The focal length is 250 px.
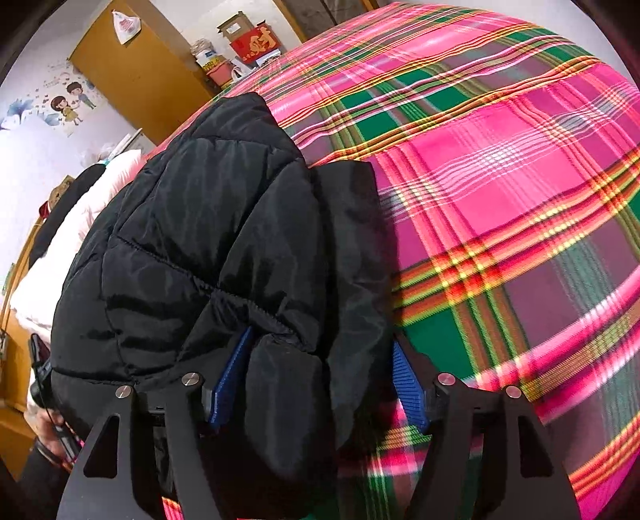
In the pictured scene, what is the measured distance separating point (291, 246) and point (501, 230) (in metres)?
0.108

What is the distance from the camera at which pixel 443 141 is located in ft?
0.479

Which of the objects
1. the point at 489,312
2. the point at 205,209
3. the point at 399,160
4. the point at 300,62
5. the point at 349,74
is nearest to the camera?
the point at 489,312

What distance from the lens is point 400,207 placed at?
0.142 metres

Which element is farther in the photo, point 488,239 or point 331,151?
point 331,151

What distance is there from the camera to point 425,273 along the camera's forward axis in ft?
0.383

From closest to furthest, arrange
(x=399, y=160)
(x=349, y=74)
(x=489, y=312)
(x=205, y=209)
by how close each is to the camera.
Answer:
(x=489, y=312) < (x=205, y=209) < (x=399, y=160) < (x=349, y=74)

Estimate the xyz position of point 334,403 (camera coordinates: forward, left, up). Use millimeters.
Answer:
(86, -7, -53)

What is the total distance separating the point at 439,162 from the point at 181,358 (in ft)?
0.646

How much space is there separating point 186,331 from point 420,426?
0.111 meters

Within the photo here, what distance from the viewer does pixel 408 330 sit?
10.9 cm

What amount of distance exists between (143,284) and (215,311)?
0.045 meters

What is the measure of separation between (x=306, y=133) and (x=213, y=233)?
18.6 centimetres

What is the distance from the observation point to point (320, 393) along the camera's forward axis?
8.6 cm

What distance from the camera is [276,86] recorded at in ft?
1.410

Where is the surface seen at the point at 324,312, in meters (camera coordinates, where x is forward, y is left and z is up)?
(0.102, -0.003, -0.019)

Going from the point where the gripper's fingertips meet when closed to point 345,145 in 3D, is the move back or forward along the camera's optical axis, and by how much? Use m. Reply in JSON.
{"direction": "forward", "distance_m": 0.069}

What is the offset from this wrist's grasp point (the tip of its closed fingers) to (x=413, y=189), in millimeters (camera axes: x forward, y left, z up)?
(14, -60, 87)

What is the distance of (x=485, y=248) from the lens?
4.08 inches

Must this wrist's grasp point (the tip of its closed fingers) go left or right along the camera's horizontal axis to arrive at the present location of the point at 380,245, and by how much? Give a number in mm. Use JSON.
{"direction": "right", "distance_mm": 29}

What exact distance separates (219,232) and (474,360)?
0.431 ft

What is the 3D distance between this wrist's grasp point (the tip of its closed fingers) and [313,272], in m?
0.045

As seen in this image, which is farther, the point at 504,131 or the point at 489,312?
the point at 504,131

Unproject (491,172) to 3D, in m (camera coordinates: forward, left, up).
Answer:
(0.116, -0.109, 0.060)

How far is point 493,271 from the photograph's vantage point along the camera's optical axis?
0.097 m

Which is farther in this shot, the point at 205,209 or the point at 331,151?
the point at 331,151

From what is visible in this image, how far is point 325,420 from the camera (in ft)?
0.266
